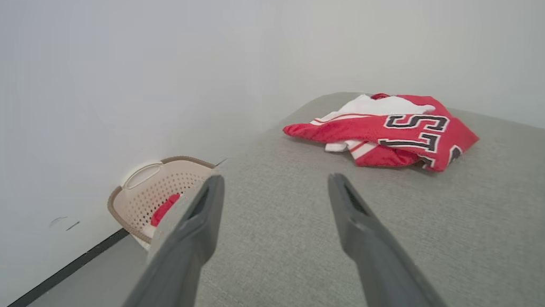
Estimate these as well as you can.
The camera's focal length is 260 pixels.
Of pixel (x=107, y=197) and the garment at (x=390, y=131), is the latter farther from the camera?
No
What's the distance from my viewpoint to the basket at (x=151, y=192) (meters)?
Approximately 0.743 meters
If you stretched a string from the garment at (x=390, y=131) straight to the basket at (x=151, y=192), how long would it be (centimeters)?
Approximately 66.2 centimeters
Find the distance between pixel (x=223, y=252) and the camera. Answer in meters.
Approximately 0.262 meters
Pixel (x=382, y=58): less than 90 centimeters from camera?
Yes
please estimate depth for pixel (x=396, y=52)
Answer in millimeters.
Approximately 601 millimeters
